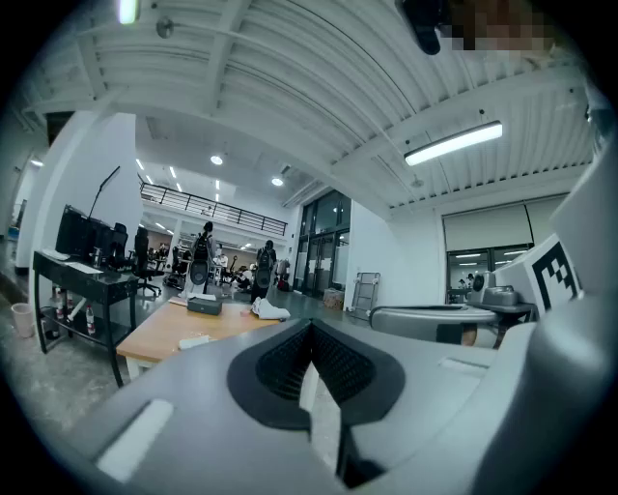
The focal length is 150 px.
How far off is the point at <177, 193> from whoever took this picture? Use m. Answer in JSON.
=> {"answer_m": 4.67}
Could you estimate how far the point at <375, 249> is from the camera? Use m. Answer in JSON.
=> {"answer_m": 3.26}
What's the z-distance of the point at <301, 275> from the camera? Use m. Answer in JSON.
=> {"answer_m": 5.96}
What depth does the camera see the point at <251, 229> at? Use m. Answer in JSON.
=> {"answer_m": 6.21}
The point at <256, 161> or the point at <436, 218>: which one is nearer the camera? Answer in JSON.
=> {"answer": "point at <436, 218>"}
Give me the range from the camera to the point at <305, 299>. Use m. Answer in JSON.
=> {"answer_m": 4.75}
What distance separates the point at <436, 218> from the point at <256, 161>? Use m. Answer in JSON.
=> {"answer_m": 5.79}
